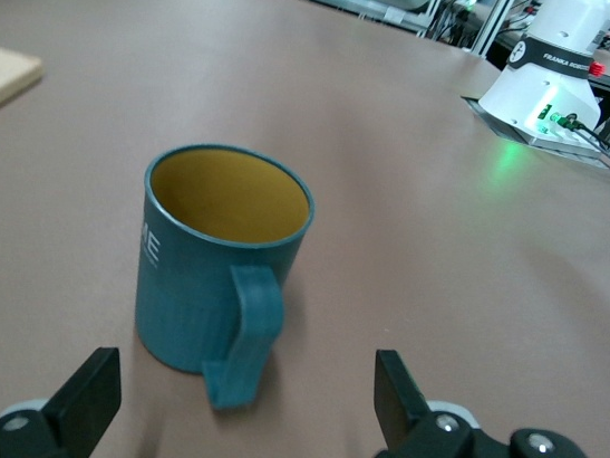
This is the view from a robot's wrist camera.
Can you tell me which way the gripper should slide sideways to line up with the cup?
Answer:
Left
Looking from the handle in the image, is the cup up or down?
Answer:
Up
